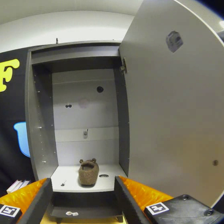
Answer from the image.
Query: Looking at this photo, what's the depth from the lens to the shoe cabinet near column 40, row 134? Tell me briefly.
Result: I'd estimate 44.4 cm.
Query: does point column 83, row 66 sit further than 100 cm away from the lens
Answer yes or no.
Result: no
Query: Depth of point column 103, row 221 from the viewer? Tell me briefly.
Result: I'd estimate 44.7 cm.
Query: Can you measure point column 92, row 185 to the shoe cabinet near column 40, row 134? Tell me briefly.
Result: Looks like 30.8 cm.
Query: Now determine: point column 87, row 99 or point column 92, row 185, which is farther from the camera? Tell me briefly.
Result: It's point column 87, row 99.
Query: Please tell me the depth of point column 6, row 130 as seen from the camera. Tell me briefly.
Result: Looks like 67.5 cm.
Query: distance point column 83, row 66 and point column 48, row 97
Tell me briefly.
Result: Estimated: 25.2 cm.
